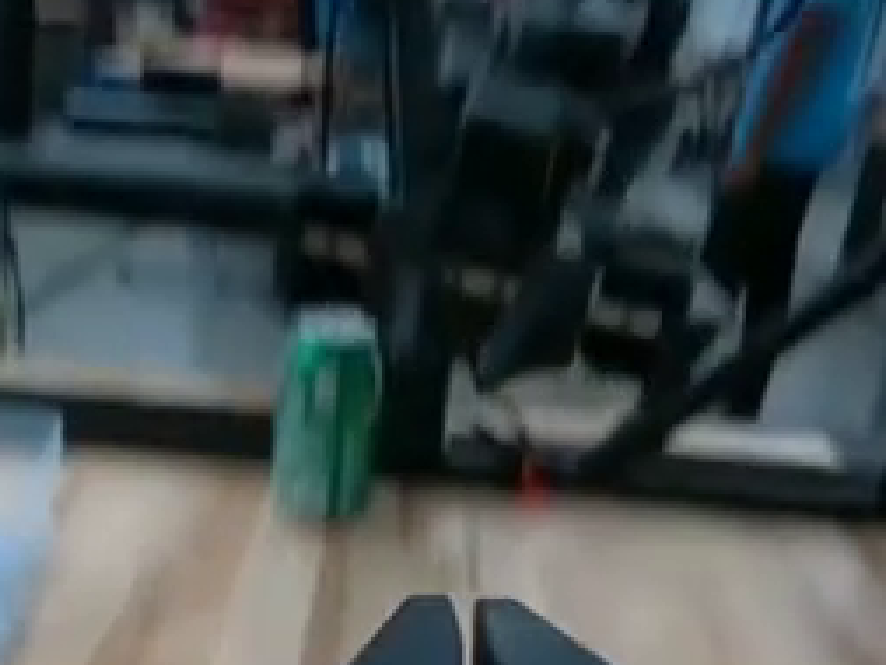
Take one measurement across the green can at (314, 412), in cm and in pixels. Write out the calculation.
Physical size ≈ 6.0 cm
Opposite edges: (278, 410), (376, 418)
Size in the image = √((376 - 278)² + (418 - 410)²) = 98 px
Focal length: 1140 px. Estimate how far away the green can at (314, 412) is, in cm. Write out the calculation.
Distance = focal length × physical size / size in the image = 1140 × 6.0 / 98 = 69.8 cm
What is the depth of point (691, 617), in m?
0.605
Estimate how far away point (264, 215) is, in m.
1.044
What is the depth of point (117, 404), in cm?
77.4
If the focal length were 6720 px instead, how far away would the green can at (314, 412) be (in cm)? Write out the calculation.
Distance = focal length × physical size / size in the image = 6720 × 6.0 / 98 = 411.4 cm
